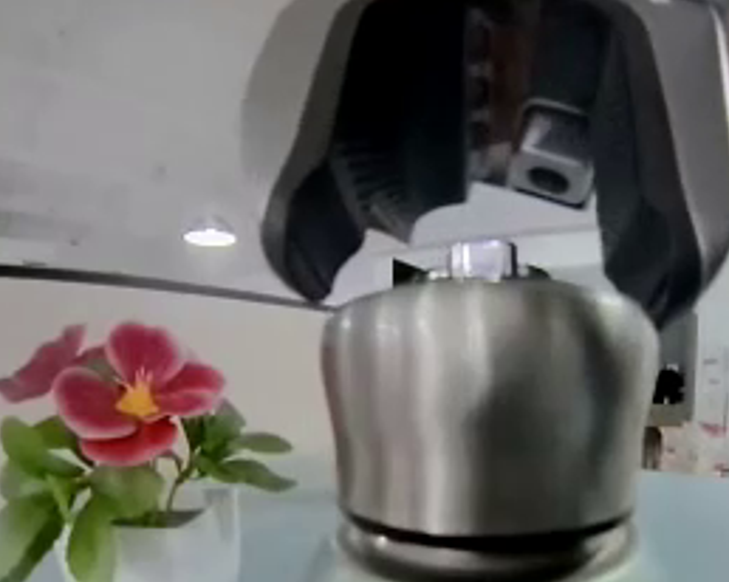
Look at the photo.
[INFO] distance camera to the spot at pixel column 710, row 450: 241.6cm
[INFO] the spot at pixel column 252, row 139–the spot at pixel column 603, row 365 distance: 7.6cm
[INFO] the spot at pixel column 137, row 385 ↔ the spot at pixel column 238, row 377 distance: 49.7cm
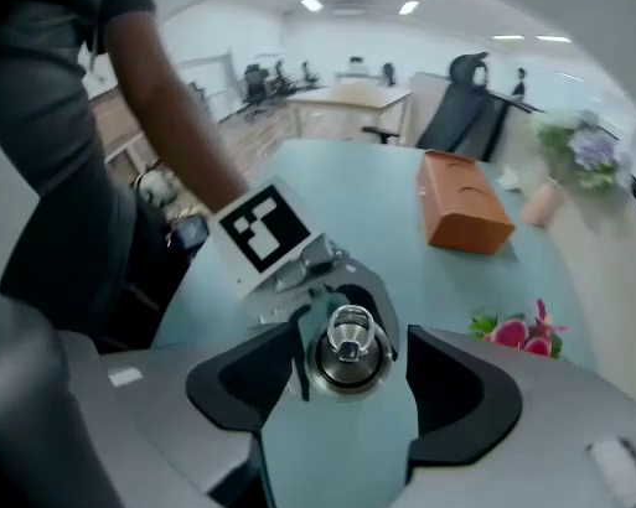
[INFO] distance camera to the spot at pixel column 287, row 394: 20.1cm
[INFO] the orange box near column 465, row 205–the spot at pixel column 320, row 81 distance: 533.9cm
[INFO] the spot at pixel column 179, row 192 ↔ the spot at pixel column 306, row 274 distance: 244.4cm
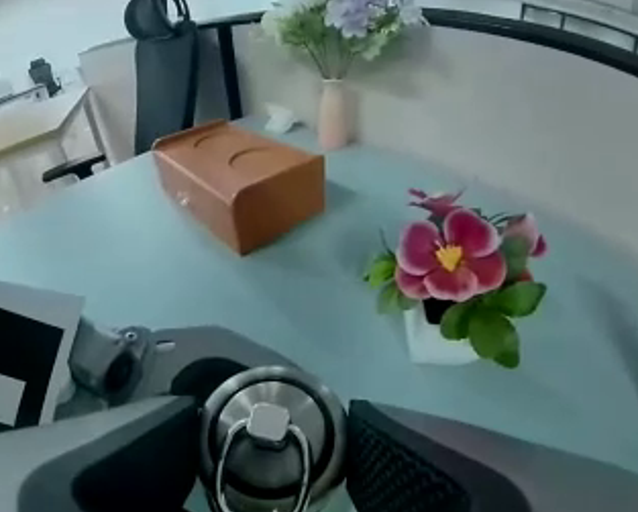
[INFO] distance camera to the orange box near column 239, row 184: 32.4cm
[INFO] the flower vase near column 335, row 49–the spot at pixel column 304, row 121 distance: 22.0cm
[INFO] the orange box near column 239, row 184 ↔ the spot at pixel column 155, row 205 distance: 19.7cm
